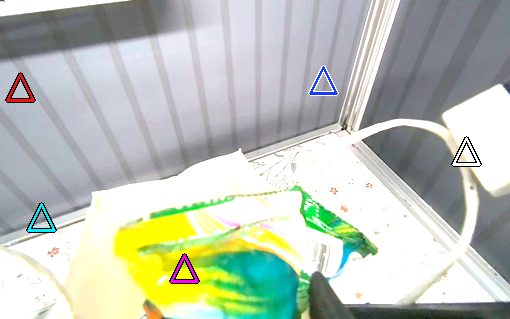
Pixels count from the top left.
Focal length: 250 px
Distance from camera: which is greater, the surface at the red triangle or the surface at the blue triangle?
The surface at the blue triangle, by depth.
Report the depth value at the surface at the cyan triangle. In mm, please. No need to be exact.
Roughly 484 mm from the viewpoint.
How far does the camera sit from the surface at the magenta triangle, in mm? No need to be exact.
It's roughly 74 mm from the lens.
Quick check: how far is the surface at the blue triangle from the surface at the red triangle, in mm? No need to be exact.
approx 529 mm
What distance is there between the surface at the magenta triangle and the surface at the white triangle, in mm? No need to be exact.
Close to 104 mm.
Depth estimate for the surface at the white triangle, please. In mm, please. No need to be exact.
91 mm, roughly.
